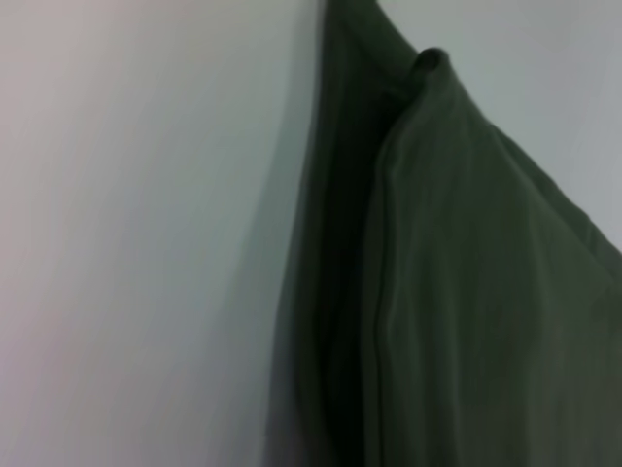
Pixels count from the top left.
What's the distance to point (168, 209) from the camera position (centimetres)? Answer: 15.7
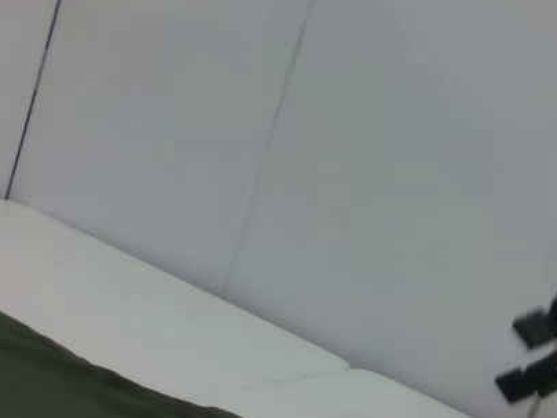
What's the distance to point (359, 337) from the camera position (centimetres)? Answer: 86.9
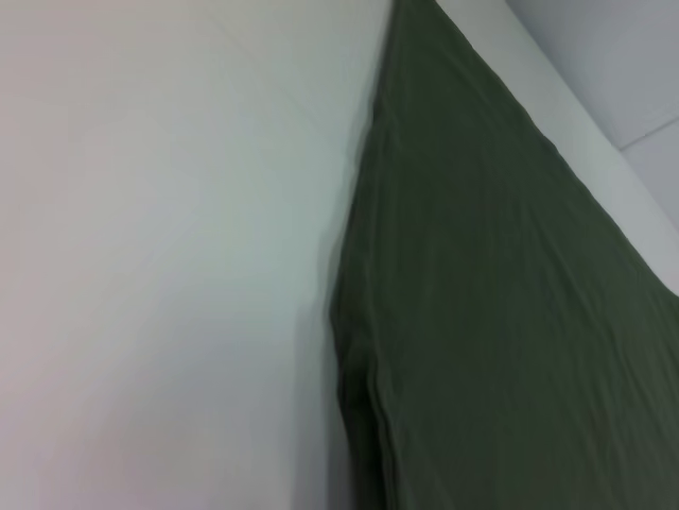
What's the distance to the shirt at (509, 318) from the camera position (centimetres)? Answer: 38.6
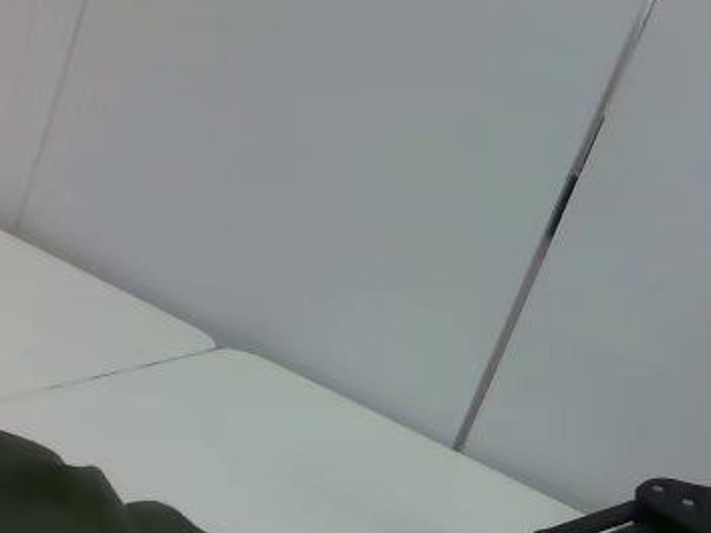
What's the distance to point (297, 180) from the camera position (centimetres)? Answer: 82.6
